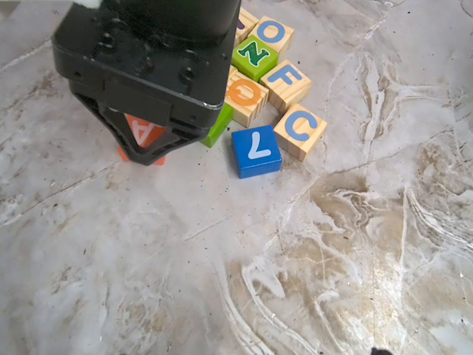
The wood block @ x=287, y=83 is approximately 3.3 centimeters in width.
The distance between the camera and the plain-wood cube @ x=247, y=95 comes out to 23.7 centimeters.
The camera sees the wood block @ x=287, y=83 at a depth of 24.4 centimeters.
